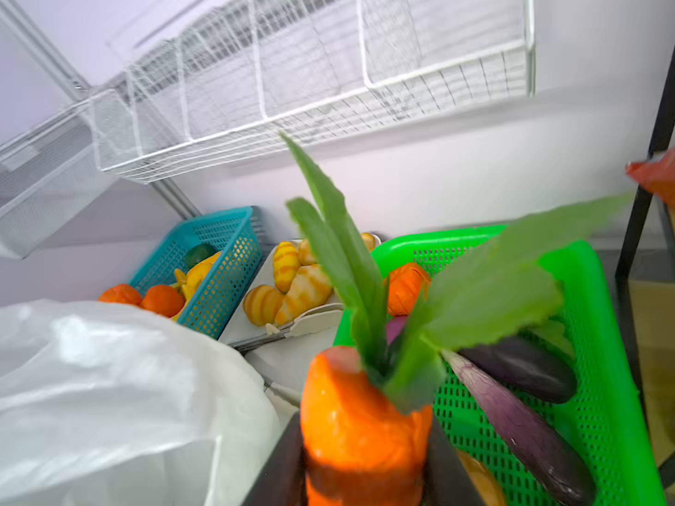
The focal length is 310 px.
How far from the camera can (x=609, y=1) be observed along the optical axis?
0.851ft

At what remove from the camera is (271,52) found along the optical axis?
1.370 feet

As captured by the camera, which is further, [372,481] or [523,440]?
[523,440]

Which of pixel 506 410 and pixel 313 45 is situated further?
pixel 313 45

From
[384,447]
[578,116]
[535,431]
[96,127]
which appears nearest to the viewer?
[384,447]

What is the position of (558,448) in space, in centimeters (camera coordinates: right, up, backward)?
(18.1, -15.0, -24.3)

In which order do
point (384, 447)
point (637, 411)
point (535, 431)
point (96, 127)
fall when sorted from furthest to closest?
point (96, 127), point (535, 431), point (637, 411), point (384, 447)

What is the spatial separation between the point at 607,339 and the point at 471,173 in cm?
26.6

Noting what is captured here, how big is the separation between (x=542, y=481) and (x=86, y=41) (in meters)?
0.822

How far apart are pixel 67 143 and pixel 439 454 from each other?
2.537 feet

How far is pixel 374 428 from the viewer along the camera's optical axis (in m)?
0.067

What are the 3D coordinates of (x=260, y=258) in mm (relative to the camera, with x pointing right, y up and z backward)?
(-168, -12, -710)

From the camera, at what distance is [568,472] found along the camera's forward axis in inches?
9.09

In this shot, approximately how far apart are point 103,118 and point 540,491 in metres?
0.742

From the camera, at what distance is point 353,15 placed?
34.9 centimetres

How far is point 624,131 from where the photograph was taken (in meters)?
0.324

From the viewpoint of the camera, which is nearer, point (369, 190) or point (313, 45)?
point (313, 45)

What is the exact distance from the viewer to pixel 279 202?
652mm

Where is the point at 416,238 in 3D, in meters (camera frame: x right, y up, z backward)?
(0.107, 0.018, -0.409)

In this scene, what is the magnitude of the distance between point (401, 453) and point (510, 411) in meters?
0.276

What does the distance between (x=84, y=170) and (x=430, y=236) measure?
0.533m

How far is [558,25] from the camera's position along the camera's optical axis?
0.938 ft

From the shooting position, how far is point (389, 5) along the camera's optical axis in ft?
1.065
